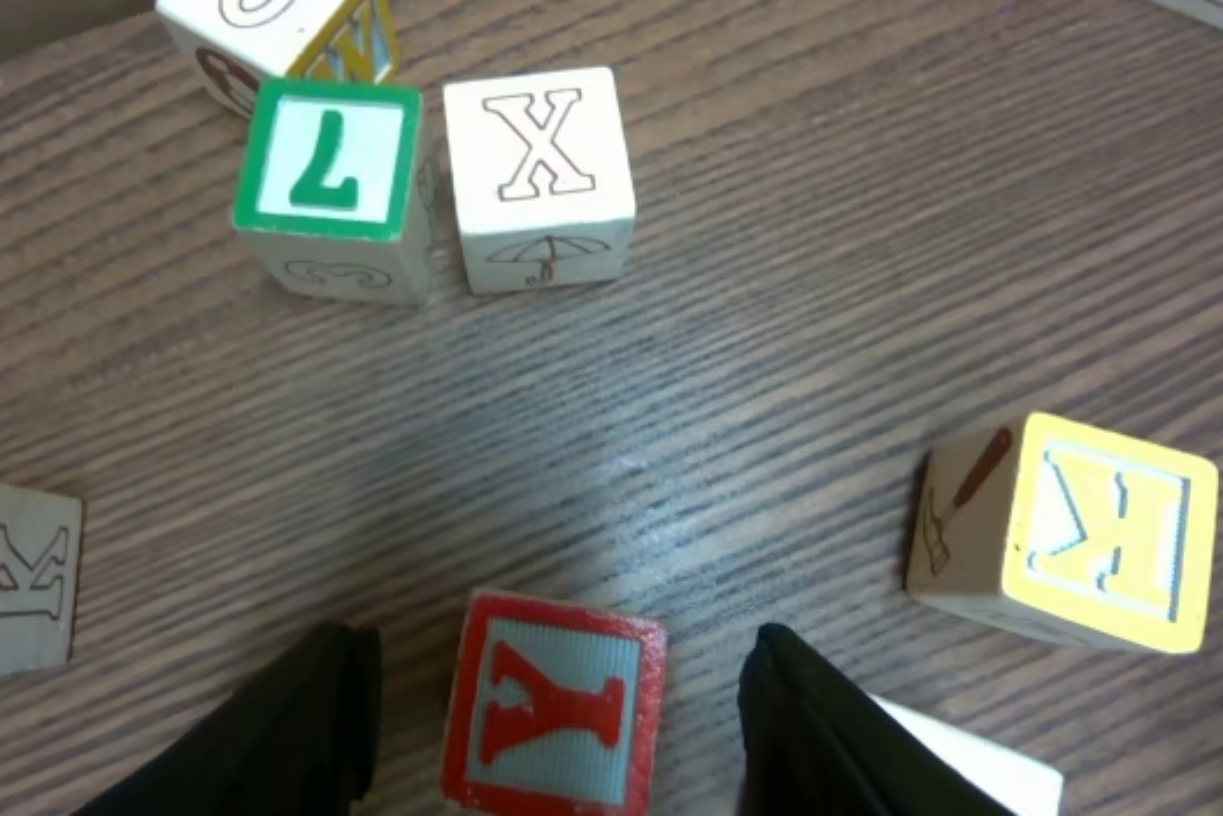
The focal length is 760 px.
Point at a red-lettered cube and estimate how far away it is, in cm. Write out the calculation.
Location: (559, 689)
Edges: (454, 697), (656, 725)
Apparent size = sqrt((656 - 454)^2 + (725 - 697)^2) = 204 px
Real size: about 2.9 cm
Distance = focal length * real size / apparent size = 760 * 2.9 / 204 = 10.8 cm
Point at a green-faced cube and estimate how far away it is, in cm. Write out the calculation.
Location: (335, 196)
Edges: (329, 296), (345, 83)
Apparent size = sqrt((345 - 329)^2 + (296 - 83)^2) = 214 px
Real size: about 3.9 cm
Distance = focal length * real size / apparent size = 760 * 3.9 / 214 = 13.9 cm
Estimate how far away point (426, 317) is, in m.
0.15
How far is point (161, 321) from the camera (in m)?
0.16
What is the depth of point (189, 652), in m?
0.14
